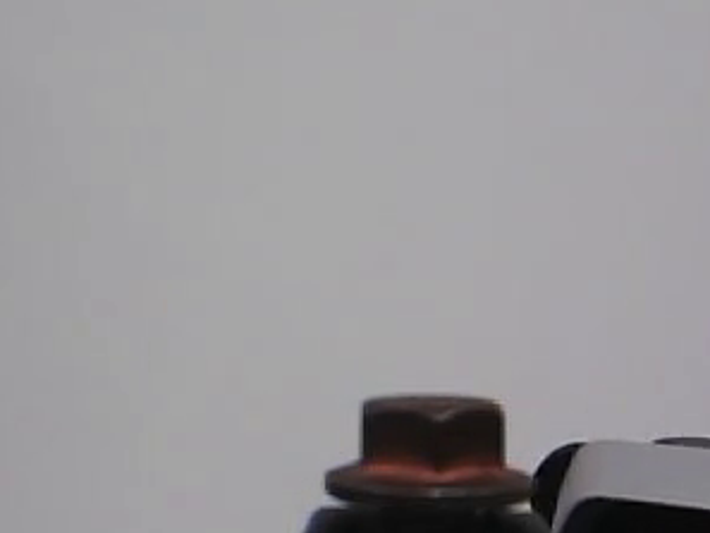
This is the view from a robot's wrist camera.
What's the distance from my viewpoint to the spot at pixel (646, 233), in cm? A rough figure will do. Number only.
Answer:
62
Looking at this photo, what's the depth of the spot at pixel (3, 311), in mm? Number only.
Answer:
724
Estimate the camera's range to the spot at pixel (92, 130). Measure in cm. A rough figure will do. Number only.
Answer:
70
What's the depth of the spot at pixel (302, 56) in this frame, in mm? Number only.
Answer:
657
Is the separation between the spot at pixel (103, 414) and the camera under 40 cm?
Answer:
nope
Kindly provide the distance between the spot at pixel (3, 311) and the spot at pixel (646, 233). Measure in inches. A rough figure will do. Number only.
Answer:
15
